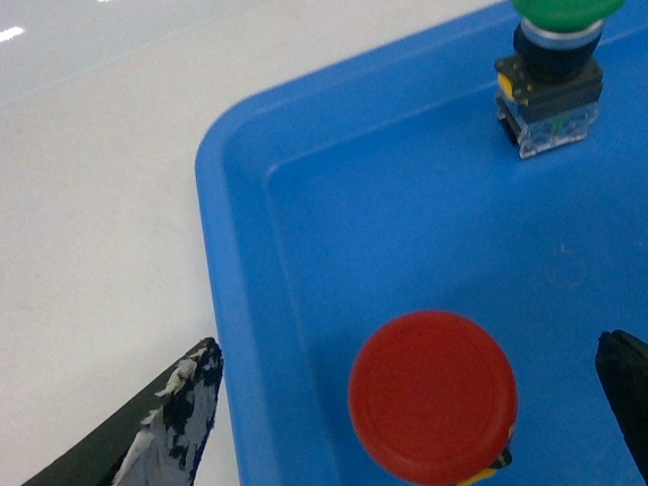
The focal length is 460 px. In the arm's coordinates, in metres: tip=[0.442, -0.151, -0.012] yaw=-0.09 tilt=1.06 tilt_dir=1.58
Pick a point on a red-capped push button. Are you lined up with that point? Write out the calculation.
Red-capped push button: at (433, 398)
Where the gripper would land if it went straight down: (410, 351)
Gap right in the image ~ 0.004 m
Gap up in the image ~ -0.011 m
Image right, in the arm's axes = (cos(yaw), sin(yaw)) = (cos(-0.09), sin(-0.09)) = (0.996, -0.090)
Image up, in the arm's axes = (-sin(yaw), cos(yaw)) = (0.090, 0.996)
Move = gap right * image right + gap up * image up = 0.004 * (0.996, -0.090) + (-0.011) * (0.090, 0.996) = (0.003, -0.011) m
New position = tip + move = (0.442, -0.151) + (0.003, -0.011) = (0.445, -0.162) m
Distance to move = sqrt(0.003**2 + (-0.011)**2) = 0.011 m
Lined up (within 0.02 m)? 0.011 < 0.02, so yes
